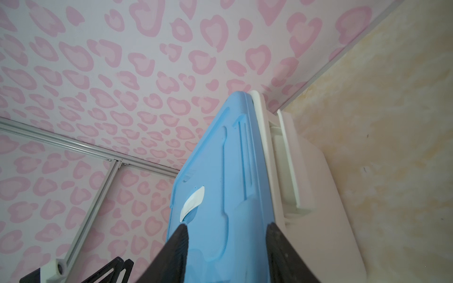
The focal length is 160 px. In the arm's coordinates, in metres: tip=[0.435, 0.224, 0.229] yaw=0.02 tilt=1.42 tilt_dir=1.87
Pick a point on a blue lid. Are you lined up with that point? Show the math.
Blue lid: at (227, 223)
Spot straight below the gripper: (399, 265)
Gap right in the picture: about -0.047 m
Gap up in the picture: about 0.025 m
Picture right, in the arm's axes = (cos(yaw), sin(yaw)) = (cos(0.02), sin(0.02)) = (1.000, 0.020)
Picture up, in the arm's axes = (-sin(yaw), cos(yaw)) = (-0.020, 1.000)
Move = gap right * picture right + gap up * picture up = -0.047 * (1.000, 0.020) + 0.025 * (-0.020, 1.000) = (-0.048, 0.024) m
New position = tip + move = (0.435, 0.224) + (-0.048, 0.024) = (0.387, 0.248) m
Distance to move = sqrt((-0.048)^2 + 0.024^2) = 0.054 m
Lined up (within 0.02 m)? 0.054 >= 0.02, so no
